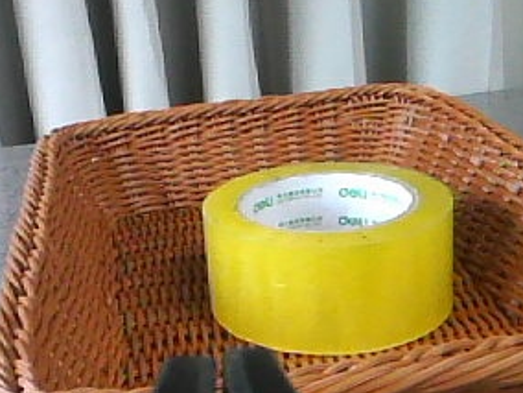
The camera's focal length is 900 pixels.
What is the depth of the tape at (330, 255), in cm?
38.4
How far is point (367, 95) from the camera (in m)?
0.569
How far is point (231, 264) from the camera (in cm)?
38.0
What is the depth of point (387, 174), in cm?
43.1
